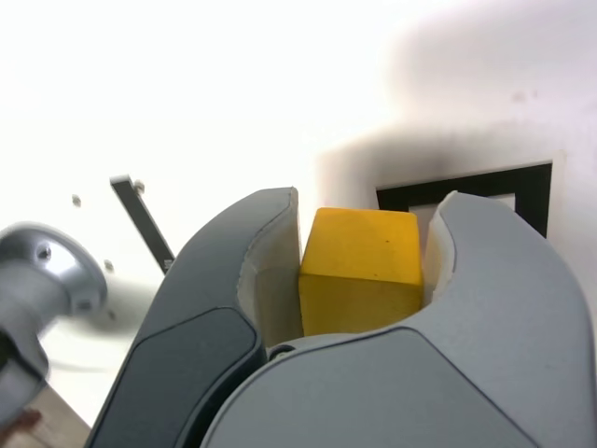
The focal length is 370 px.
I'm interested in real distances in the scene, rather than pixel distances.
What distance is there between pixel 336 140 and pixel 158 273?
7.78 inches

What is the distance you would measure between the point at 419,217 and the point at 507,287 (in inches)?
6.76

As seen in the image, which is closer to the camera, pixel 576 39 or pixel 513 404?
pixel 513 404

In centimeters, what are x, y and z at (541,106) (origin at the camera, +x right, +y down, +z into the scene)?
(12.7, -6.1, 18.6)

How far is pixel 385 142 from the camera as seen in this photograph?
213 mm

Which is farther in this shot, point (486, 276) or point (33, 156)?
point (33, 156)

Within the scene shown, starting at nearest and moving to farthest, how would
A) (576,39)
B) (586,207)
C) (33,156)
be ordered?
(576,39) → (586,207) → (33,156)

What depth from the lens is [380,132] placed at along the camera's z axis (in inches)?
8.27

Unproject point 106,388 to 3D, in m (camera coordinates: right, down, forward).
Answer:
(-0.239, 0.208, 0.457)

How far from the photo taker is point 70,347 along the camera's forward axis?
1.374 ft

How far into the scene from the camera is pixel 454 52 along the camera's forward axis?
7.11 inches

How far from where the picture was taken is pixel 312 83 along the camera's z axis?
20.3 centimetres

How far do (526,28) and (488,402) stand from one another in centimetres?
18.5

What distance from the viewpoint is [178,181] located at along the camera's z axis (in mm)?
258

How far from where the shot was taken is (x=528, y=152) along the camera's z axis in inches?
7.85

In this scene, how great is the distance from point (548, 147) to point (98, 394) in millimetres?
547

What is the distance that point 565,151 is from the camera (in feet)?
0.64

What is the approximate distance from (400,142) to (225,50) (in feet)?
0.37

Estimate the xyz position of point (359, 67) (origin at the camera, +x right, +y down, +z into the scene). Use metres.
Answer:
(0.034, -0.084, 0.193)

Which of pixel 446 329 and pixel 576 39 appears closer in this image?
pixel 446 329

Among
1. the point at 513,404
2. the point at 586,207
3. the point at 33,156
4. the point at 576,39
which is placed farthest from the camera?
the point at 33,156

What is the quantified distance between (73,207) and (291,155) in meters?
0.19

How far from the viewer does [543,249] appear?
0.08 m
